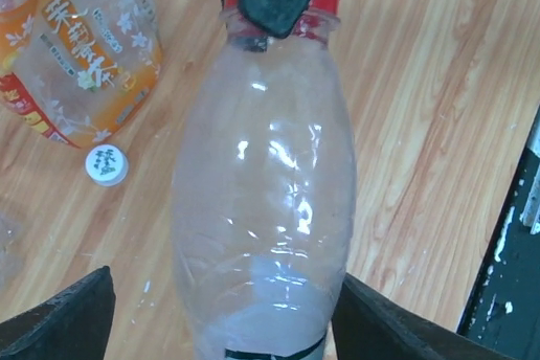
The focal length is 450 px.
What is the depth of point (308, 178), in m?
0.11
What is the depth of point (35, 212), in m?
0.34
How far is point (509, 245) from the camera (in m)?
0.32
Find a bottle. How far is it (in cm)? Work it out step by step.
Position in the image: (264, 181)
Edges: (172, 222), (353, 223)
Apparent size = √((353 - 172)² + (223 - 222)²) = 181 px
Physical size ≈ 4.8 cm
Depth = focal length · physical size / apparent size = 450 · 4.8 / 181 = 11.9 cm
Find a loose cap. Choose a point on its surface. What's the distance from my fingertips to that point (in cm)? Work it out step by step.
Where the fingertips would meet: pixel (221, 280), depth ≈ 14.9 cm
Loose cap: pixel (108, 164), depth ≈ 33.6 cm
Ahead = object depth - fingertip depth = 33.6 - 14.9 = 18.7 cm
Right of the fingertips ≈ -8.6 cm
Down from the fingertips ≈ -6.4 cm
Total distance = √(ahead² + right² + down²) = √(18.7² + (-8.6)² + (-6.4)²) = 21.6 cm
